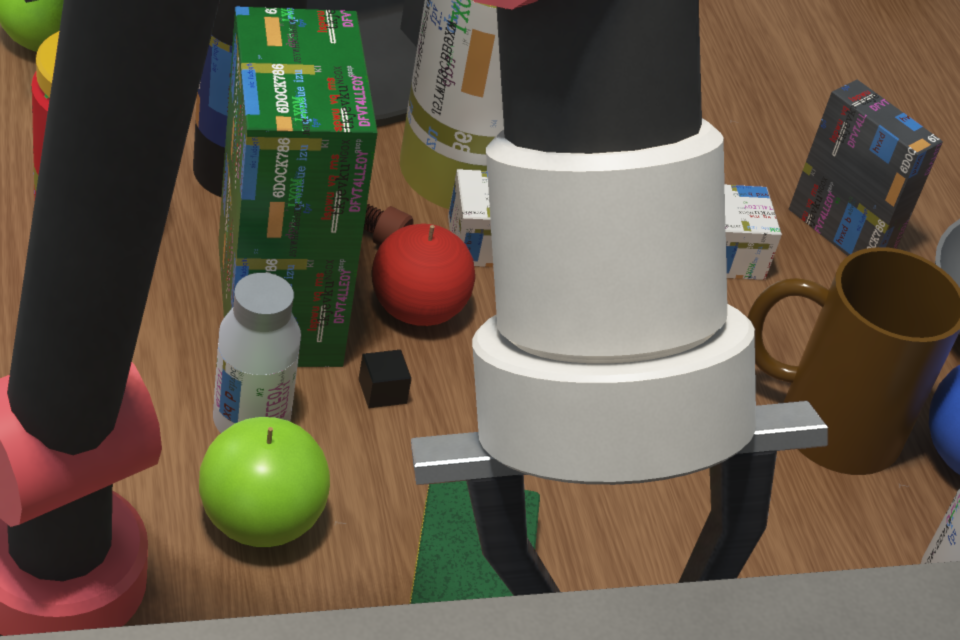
1. Looking at this photo, what's the depth of the box at (863, 171)?
112.0 cm
2. Depth estimate for the block at (384, 378), please.
99.0 cm
3. Camera-to-mug at (864, 358) range?
96.4 cm
4. Looking at this photo, would you say point (801, 132) is nearer to the camera than point (115, 219)?
no
5. How far away from the viewer does point (106, 362) sit?
72.7 cm
6. Point (959, 452) — depth?
100.0 cm
7. What's the z-distance of point (687, 237) from the camera?
43.1 cm
8. If I'm looking through this camera, how far away is point (401, 249)?
102.2 cm
